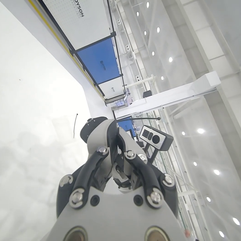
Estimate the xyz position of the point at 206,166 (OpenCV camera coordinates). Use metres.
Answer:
(2.867, 1.547, 3.515)

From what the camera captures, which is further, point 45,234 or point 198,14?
point 198,14

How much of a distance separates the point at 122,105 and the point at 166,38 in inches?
115.17

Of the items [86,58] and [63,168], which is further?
[86,58]

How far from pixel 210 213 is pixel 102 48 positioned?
6.058 meters

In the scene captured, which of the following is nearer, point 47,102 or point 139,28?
point 47,102

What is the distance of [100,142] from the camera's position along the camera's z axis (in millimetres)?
100

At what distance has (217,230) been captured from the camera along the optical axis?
3.535 meters

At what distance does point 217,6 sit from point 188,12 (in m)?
0.664

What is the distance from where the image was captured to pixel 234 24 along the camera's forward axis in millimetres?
2560

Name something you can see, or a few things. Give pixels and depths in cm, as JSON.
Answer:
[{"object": "thin black strip", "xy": [74, 127], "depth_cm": 42.0}]

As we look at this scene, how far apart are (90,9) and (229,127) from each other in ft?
12.850

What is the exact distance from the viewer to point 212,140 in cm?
318.5

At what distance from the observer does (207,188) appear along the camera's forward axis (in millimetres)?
3629

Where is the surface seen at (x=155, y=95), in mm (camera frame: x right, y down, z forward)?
(1142, -799, 3388)

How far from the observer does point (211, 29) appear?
2995mm

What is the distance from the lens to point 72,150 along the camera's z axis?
14.26 inches

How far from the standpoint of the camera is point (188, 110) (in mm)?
3825
